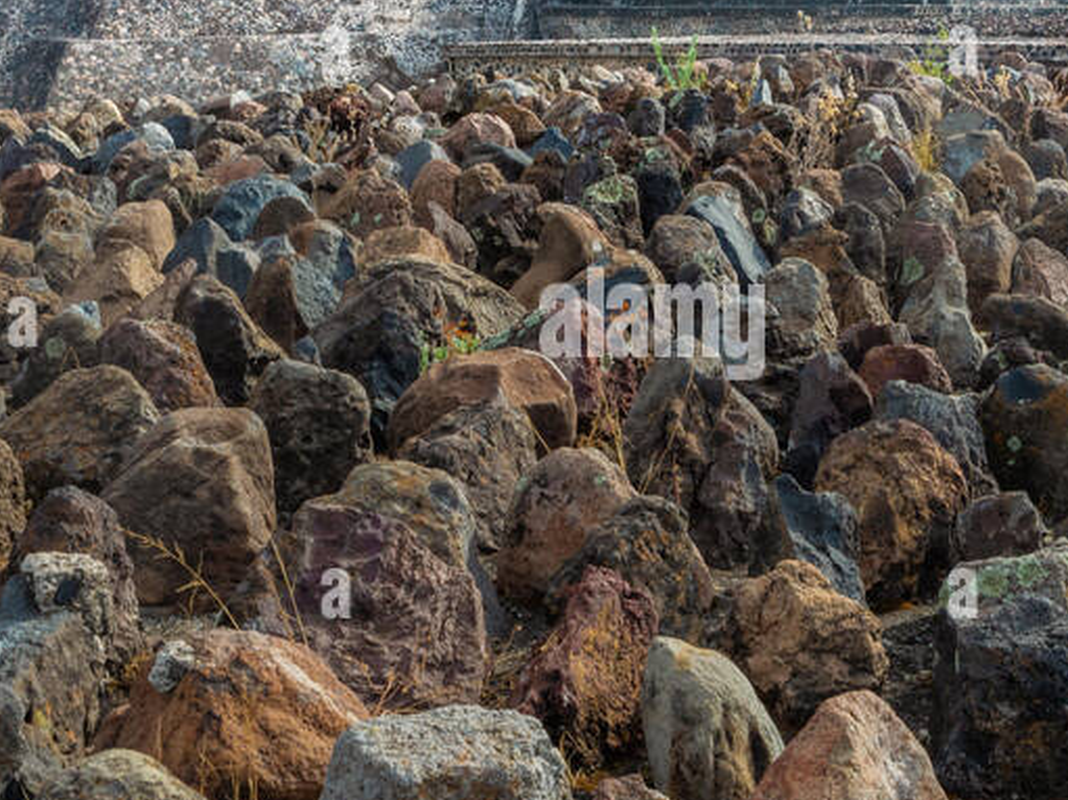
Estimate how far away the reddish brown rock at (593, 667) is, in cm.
274.2
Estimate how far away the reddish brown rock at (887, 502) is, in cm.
342.6
